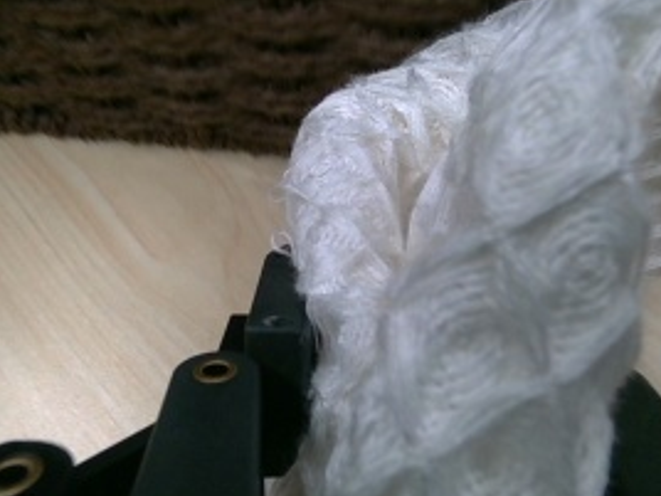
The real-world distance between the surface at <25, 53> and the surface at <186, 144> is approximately 46 millimeters.
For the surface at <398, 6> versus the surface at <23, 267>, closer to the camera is the surface at <398, 6>.
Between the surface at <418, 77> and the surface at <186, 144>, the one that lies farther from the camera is the surface at <186, 144>.
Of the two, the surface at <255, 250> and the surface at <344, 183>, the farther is the surface at <255, 250>.
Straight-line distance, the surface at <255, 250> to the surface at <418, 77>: 75 millimeters.
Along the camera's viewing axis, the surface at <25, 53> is 135 millimeters out.
